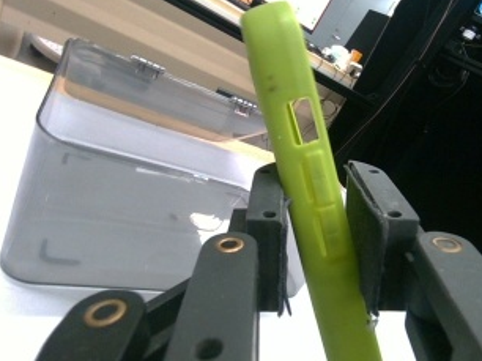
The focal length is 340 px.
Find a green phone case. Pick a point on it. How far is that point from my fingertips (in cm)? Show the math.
Where the fingertips would meet: at (310, 194), depth ≈ 11.4 cm
Green phone case: at (304, 172), depth ≈ 9.1 cm
Forward = object depth − fingertip depth = 9.1 − 11.4 = -2.3 cm
Right of the fingertips ≈ -0.3 cm
Down from the fingertips ≈ -0.7 cm
Total distance = √(forward² + right² + down²) = √((-2.3)² + (-0.3)² + (-0.7)²) = 2.4 cm
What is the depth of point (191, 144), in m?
0.375
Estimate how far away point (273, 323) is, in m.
0.269
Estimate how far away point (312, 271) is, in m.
0.095
